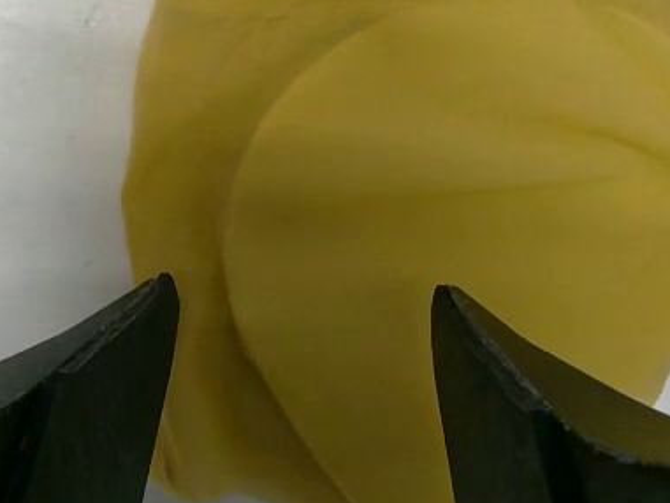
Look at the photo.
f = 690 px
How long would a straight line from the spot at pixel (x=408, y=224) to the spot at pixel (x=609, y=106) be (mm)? ~62 millimeters
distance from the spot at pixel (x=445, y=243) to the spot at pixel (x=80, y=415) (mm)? ~99 millimeters
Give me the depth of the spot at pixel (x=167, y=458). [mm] ~172 millimeters
